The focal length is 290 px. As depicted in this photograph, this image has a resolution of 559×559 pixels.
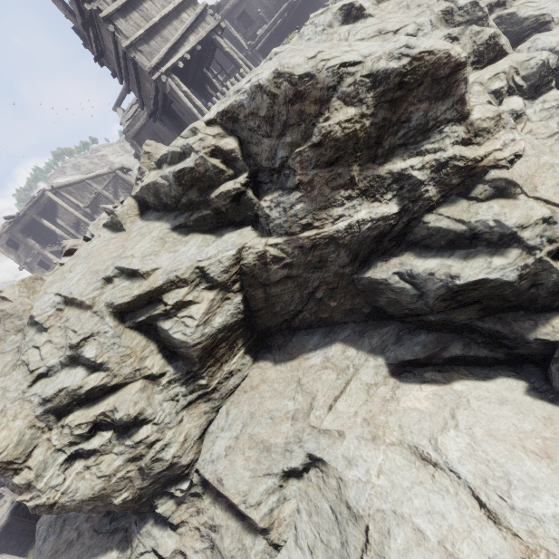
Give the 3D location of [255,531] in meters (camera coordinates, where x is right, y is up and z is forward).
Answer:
(-0.39, -3.99, 4.63)

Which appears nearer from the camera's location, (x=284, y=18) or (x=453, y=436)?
(x=453, y=436)

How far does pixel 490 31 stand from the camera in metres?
5.15

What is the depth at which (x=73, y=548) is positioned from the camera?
19.5 feet

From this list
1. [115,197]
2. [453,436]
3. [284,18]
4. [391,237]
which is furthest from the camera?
[115,197]

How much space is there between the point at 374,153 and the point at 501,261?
2.23 metres

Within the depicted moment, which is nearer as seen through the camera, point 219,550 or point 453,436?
point 453,436

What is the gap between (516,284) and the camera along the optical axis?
3741 mm

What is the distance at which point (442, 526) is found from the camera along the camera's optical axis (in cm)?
318

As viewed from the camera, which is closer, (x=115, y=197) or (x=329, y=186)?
(x=329, y=186)

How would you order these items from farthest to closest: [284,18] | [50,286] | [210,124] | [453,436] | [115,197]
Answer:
[115,197], [284,18], [50,286], [210,124], [453,436]

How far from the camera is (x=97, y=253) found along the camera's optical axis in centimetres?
563

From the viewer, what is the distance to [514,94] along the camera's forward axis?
513 centimetres

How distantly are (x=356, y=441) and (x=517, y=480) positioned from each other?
1876 millimetres

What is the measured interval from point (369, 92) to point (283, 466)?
5.66 meters

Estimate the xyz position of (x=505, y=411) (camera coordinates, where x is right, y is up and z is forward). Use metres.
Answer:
(3.02, -1.76, 3.87)

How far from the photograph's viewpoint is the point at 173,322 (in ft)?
15.9

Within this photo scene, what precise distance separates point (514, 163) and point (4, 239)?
34.7 m

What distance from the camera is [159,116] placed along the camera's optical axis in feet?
45.1

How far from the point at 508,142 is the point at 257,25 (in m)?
20.2

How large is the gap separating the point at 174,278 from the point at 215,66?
20.0m

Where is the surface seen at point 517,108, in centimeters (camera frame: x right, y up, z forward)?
(404, 291, 489)

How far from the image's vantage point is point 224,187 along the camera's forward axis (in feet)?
16.2
